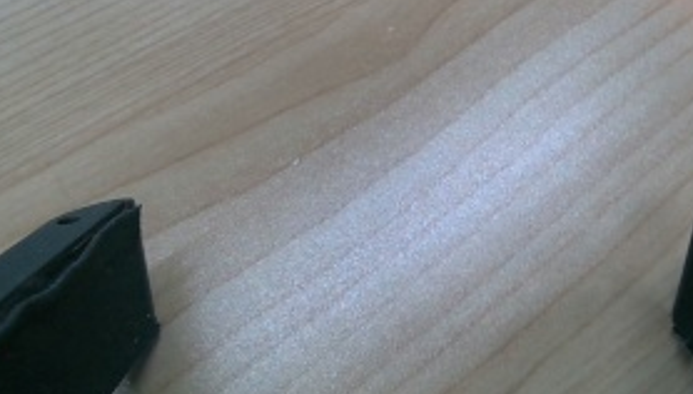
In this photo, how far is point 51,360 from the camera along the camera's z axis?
0.065 meters

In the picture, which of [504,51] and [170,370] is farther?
[504,51]

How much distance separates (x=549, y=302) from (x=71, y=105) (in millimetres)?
105

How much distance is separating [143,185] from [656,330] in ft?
0.333

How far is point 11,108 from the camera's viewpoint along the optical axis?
0.119 metres

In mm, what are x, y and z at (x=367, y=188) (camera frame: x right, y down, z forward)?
(4, -2, 108)

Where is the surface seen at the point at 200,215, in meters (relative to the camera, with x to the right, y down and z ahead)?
(-0.028, 0.004, 0.107)

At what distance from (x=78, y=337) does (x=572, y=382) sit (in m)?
0.078

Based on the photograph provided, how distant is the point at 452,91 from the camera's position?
117 mm

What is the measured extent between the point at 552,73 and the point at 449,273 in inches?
2.06

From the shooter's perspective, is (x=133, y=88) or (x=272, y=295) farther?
(x=133, y=88)

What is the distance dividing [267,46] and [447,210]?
5.5 cm

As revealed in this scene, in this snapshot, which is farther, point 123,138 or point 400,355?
point 123,138

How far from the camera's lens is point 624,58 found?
0.120 meters

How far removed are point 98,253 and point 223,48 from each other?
0.064 m

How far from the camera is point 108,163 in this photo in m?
0.113

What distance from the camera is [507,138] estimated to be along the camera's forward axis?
0.112 meters

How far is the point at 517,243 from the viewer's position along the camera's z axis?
102 millimetres

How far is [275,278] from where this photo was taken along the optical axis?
0.101 meters

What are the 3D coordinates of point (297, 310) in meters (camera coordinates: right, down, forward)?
(-0.009, 0.021, 0.098)

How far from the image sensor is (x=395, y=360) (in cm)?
9.3
